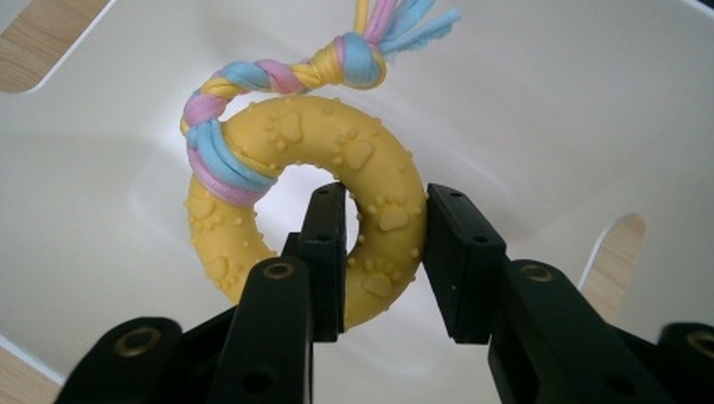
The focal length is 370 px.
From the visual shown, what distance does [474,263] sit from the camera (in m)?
0.074

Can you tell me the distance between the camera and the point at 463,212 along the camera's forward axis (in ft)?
0.284

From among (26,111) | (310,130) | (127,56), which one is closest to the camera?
(310,130)

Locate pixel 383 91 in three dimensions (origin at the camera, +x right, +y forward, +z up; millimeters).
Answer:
(18, 249, 75)

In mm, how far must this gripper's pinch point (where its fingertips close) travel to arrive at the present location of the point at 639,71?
117

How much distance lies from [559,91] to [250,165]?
152mm

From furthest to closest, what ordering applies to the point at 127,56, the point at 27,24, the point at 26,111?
the point at 27,24, the point at 127,56, the point at 26,111

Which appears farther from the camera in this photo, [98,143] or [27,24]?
[27,24]

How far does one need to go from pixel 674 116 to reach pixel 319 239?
5.81 inches

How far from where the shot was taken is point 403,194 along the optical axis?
0.093 m

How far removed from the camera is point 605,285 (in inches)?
9.60

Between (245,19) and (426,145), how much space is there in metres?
0.152

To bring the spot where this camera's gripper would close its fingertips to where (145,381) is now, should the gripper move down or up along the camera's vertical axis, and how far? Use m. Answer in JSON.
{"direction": "down", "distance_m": 0.018}

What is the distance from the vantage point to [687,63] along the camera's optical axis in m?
0.125

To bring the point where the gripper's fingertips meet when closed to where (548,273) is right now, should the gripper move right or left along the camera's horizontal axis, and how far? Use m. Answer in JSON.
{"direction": "right", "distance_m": 0.028}

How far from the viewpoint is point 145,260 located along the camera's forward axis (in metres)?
0.225

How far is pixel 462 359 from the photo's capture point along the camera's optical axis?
22.4 centimetres

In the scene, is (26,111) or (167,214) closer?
(26,111)

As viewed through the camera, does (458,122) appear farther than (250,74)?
Yes

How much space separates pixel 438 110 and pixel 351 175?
16.1cm

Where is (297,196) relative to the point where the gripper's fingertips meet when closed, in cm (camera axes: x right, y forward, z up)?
(-4.8, 13.1, 1.0)

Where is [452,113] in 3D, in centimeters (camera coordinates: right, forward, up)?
(6.1, 23.3, 5.6)

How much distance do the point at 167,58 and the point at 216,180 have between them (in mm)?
182

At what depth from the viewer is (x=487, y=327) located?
0.078 metres

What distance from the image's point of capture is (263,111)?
0.094 m

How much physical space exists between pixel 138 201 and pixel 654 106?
0.897 feet

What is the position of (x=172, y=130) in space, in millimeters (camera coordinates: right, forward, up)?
(-123, 243, 48)
